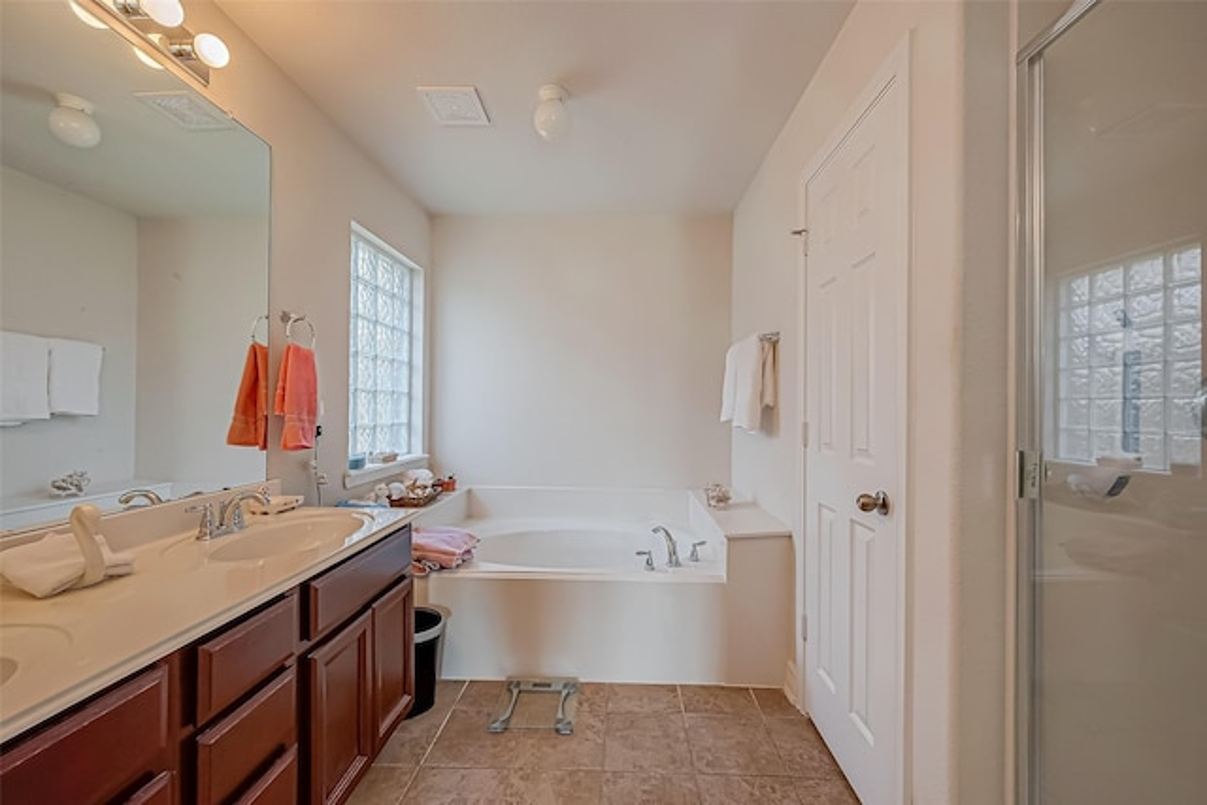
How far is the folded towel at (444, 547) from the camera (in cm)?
228.7
